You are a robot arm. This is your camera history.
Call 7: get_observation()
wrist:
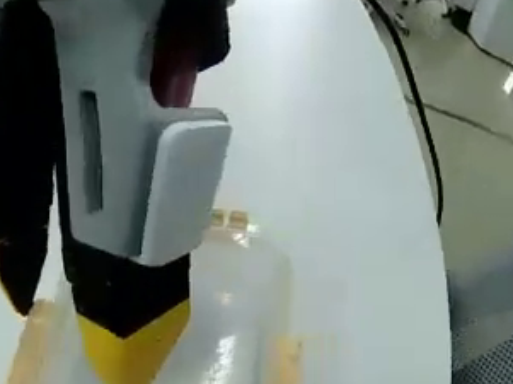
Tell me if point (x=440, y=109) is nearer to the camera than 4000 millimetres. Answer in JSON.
{"answer": true}

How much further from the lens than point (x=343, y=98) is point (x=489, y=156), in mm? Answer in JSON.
{"answer_mm": 1226}

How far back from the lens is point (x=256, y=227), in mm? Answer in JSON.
{"answer_mm": 268}

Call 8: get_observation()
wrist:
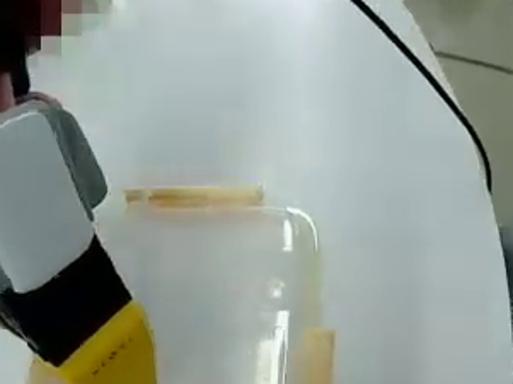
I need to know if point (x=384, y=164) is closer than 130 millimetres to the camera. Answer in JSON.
{"answer": false}

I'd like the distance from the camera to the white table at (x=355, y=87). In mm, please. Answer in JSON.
{"answer_mm": 313}

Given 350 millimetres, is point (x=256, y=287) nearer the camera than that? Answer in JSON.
{"answer": true}

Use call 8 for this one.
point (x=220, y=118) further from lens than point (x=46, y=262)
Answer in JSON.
{"answer": true}

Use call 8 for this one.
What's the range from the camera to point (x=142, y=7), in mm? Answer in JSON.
{"answer_mm": 492}

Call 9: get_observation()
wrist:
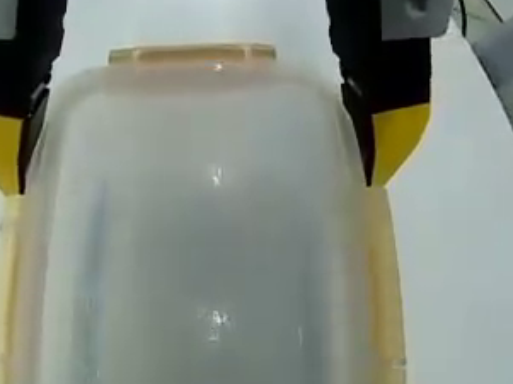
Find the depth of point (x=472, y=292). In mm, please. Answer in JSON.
{"answer_mm": 173}

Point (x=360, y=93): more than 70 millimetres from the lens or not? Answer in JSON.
{"answer": true}

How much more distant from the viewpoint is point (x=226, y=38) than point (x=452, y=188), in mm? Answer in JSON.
{"answer_mm": 38}

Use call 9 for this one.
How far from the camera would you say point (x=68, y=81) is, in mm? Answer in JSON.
{"answer_mm": 217}

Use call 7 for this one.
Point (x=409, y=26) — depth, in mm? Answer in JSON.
{"answer_mm": 2549}

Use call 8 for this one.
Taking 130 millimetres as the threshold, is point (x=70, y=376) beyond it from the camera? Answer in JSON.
{"answer": false}

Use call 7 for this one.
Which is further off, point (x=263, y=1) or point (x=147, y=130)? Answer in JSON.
{"answer": "point (x=263, y=1)"}

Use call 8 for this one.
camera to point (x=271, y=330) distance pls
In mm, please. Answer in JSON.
{"answer_mm": 192}

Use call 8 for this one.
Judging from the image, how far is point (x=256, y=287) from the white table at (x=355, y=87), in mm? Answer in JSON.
{"answer_mm": 207}

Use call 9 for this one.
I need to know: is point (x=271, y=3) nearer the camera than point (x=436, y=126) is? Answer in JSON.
{"answer": false}

